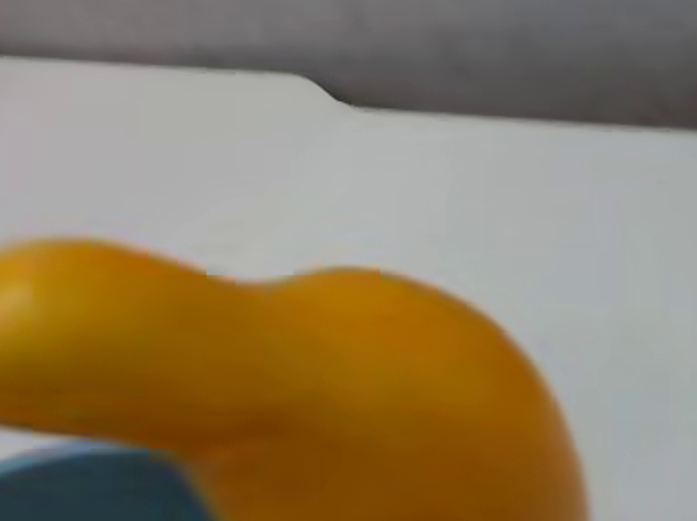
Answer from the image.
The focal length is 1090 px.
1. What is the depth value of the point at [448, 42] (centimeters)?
~55.6 cm
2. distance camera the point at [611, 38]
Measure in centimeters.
~51.4 cm
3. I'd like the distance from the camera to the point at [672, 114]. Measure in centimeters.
~52.4 cm
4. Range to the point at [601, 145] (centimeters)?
~50.2 cm
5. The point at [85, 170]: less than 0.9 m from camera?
yes
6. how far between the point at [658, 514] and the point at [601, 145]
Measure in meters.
~0.201 m
